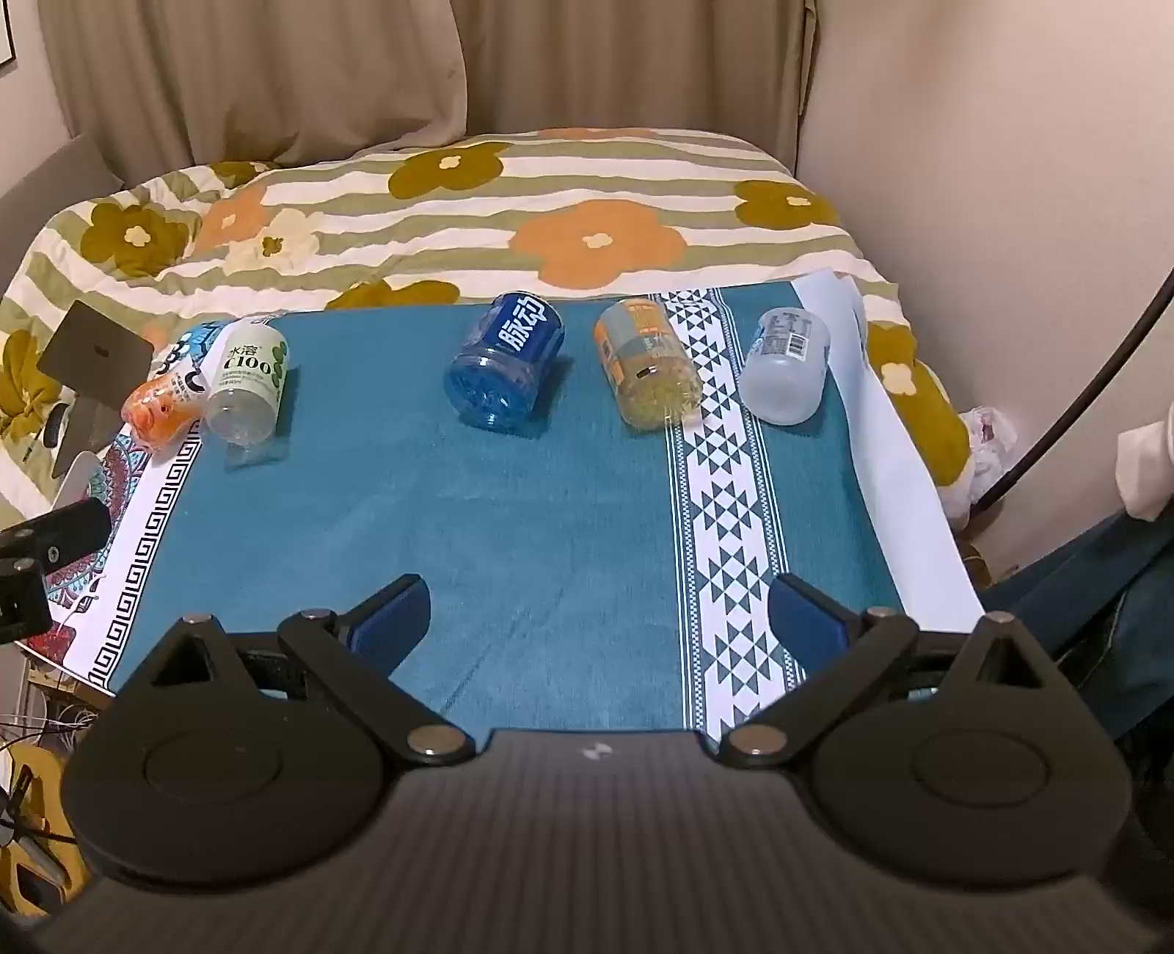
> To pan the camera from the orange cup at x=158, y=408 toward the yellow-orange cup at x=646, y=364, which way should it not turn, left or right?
Left.
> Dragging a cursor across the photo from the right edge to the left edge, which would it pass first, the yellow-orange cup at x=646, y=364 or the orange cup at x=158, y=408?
The yellow-orange cup.
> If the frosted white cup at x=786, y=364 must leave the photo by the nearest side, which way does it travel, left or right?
Right.
